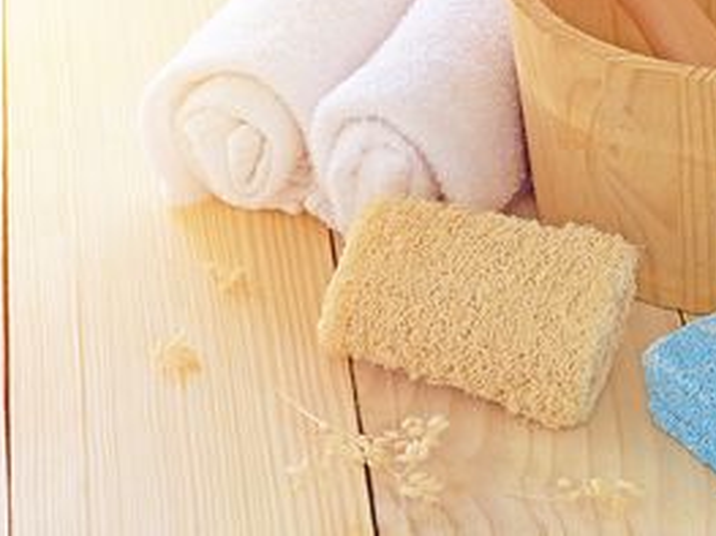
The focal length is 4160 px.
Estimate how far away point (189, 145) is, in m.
1.357
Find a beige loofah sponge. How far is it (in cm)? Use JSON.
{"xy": [483, 306], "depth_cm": 127.1}
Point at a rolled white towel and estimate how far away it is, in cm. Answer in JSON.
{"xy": [303, 34], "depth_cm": 134.7}
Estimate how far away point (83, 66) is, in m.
1.456
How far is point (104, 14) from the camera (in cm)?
148.5
